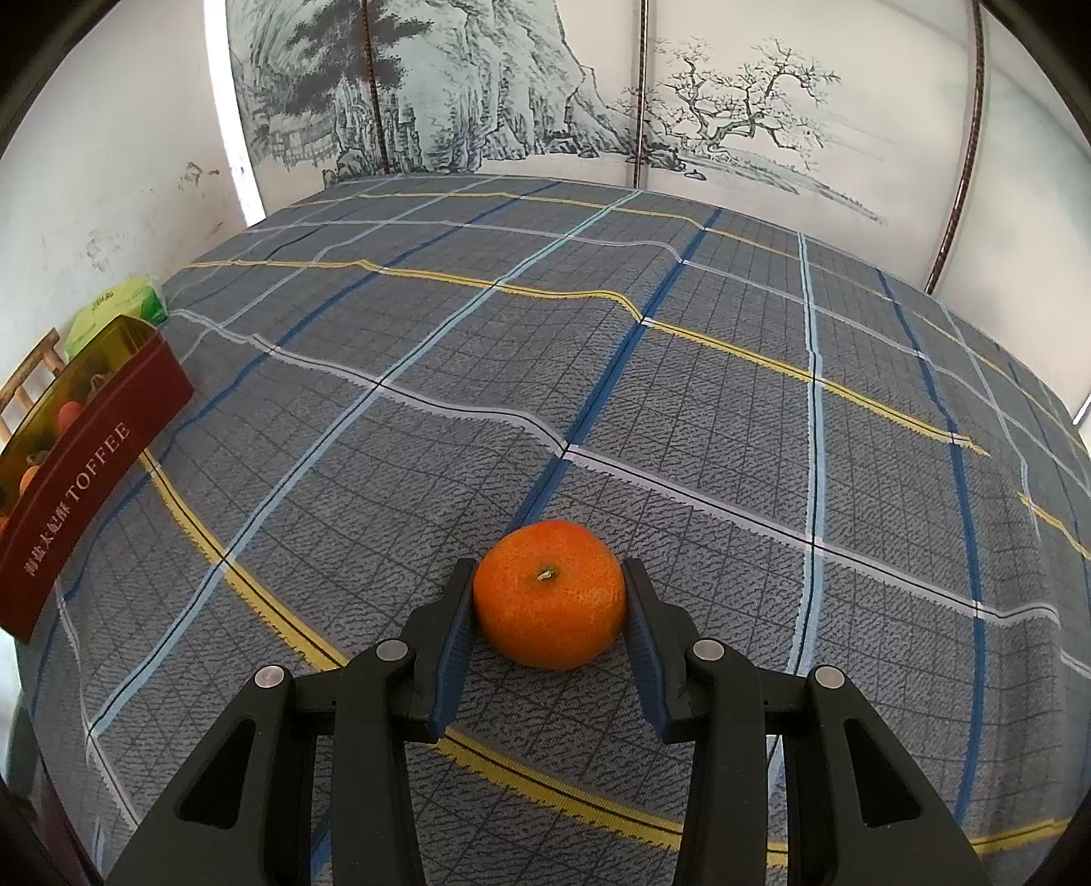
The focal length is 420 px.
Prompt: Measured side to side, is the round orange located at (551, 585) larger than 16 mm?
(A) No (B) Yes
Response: (B)

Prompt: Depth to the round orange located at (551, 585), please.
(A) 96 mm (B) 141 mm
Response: (A)

